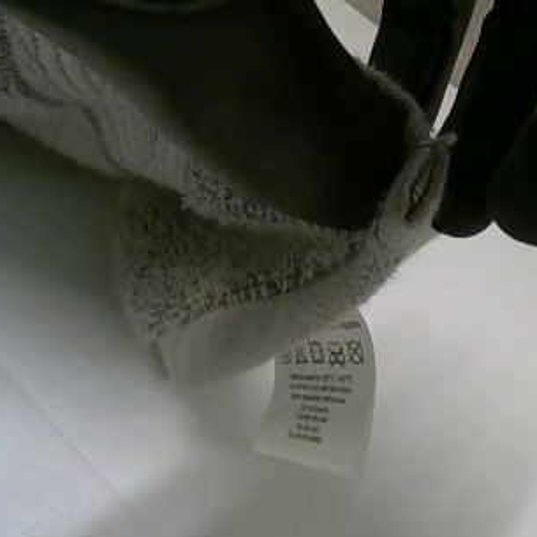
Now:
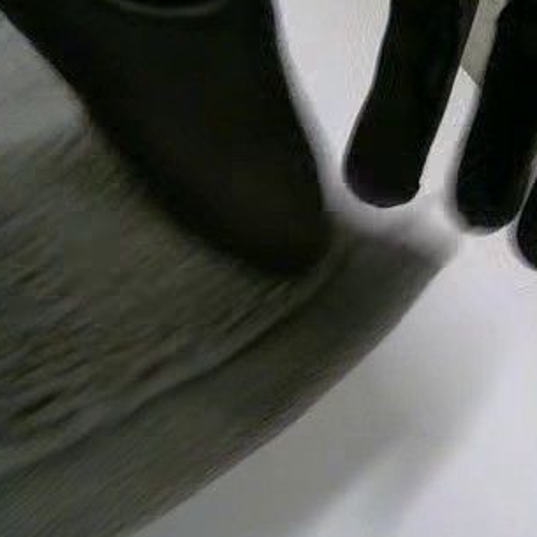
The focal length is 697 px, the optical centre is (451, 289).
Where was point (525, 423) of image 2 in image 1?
out of view
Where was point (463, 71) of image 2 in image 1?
out of view
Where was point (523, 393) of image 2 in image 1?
out of view
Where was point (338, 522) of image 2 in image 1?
out of view
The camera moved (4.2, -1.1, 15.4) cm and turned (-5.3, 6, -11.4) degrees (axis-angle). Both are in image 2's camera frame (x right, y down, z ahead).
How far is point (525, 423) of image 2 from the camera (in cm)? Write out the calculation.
Same point in image 1: out of view, so can't triangulate
Estimated depth ≈ 27.3 cm
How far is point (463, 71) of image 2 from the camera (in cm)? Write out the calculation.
Same point in image 1: out of view, so can't triangulate
Estimated depth ≈ 50.9 cm
